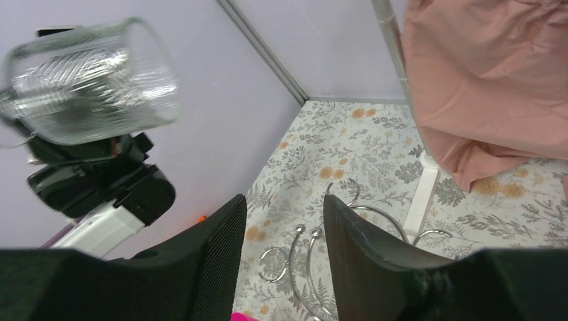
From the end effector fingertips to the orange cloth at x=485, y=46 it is 304 mm.
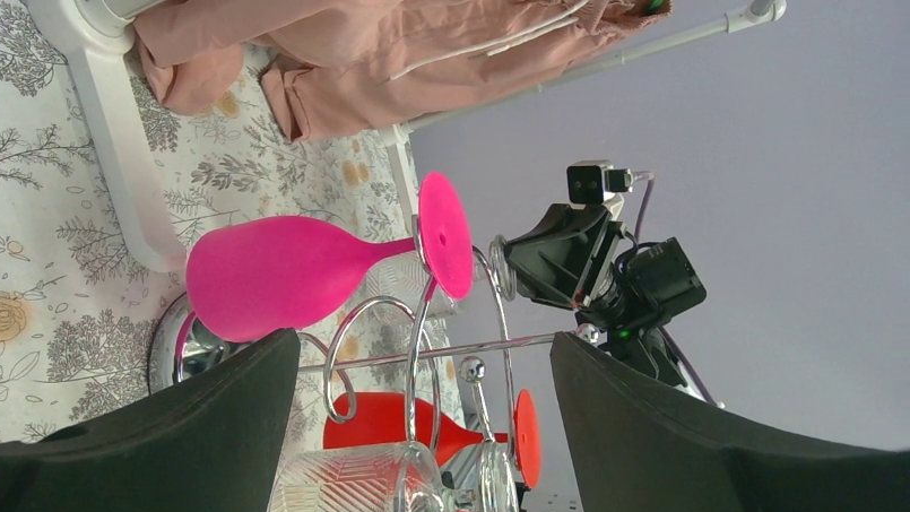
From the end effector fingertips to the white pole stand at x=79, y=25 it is 346 mm.
